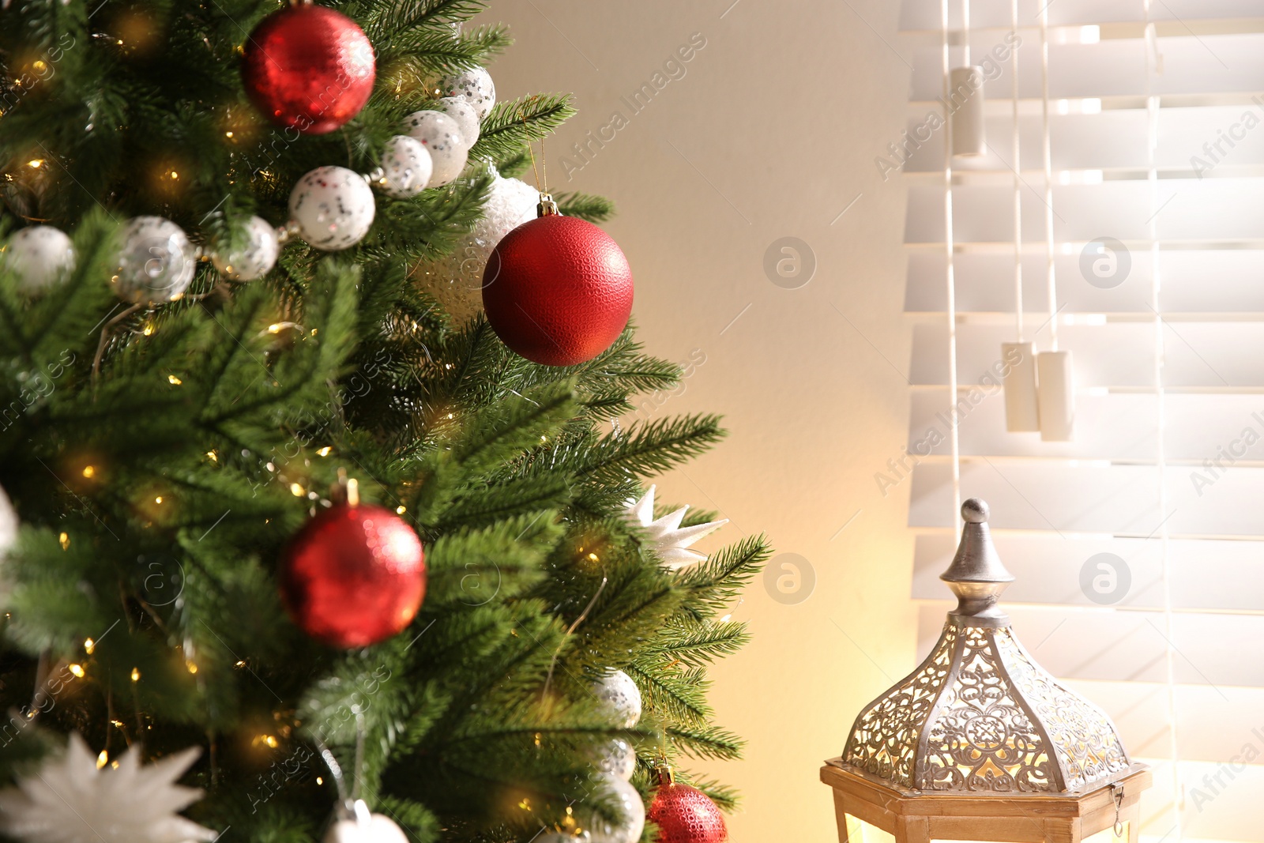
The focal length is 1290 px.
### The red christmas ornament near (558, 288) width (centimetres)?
7.8

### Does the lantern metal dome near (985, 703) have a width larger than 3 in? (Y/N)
Y.

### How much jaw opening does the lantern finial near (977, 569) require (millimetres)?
41

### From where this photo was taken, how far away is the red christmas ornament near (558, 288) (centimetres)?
67.4

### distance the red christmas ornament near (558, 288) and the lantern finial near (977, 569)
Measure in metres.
0.349

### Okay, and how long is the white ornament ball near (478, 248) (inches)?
3.3

